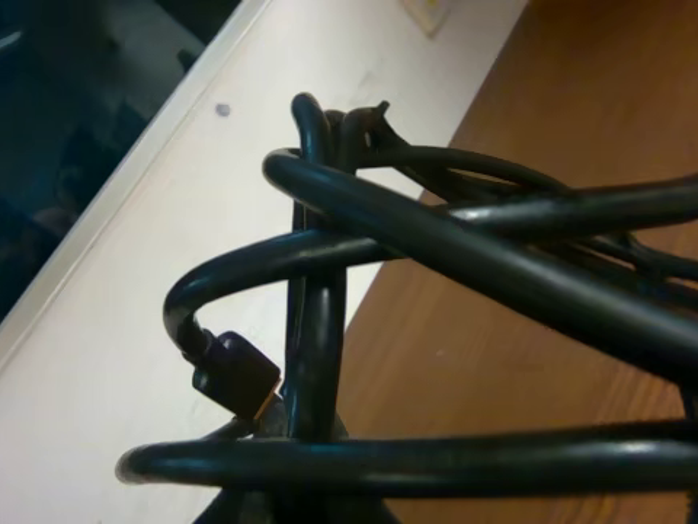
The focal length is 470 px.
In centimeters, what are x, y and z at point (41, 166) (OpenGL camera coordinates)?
(-38.0, 11.8, -55.3)

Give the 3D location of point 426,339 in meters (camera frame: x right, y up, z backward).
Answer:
(0.095, -0.096, -0.595)

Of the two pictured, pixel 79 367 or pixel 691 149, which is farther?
pixel 79 367

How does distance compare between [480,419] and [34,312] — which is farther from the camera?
[34,312]

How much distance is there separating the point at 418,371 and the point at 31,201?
20.30 inches

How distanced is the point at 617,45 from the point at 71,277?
762 millimetres

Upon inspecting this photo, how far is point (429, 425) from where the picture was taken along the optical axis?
515 mm

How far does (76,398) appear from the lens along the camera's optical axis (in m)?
0.529

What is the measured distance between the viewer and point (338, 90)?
70.9cm

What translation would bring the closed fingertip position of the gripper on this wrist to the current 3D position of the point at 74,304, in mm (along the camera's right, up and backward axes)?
(-311, -16, -430)

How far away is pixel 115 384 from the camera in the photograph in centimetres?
55.1

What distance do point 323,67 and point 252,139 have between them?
0.530 feet

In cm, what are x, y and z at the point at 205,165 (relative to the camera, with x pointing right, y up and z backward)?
(-18.7, 12.6, -60.2)

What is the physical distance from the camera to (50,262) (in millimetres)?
527

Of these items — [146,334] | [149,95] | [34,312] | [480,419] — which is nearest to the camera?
[480,419]

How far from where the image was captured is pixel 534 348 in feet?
1.576

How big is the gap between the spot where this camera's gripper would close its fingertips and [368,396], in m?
0.532

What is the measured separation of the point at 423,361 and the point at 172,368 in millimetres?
316

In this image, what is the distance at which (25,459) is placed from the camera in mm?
502

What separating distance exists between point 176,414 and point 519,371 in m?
0.416

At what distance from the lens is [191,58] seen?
2.079 ft

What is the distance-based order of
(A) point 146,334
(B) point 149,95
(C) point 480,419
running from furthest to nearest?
(B) point 149,95 → (A) point 146,334 → (C) point 480,419

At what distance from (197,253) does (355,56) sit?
0.388 meters

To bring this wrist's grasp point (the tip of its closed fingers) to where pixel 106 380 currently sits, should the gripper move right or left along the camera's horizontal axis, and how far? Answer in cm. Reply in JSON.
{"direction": "left", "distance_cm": 28.4}

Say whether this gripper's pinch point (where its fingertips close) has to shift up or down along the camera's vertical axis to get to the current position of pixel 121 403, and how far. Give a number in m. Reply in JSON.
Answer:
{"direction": "down", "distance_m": 0.140}

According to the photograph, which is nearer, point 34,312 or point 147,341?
point 34,312

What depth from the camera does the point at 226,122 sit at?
0.615 m
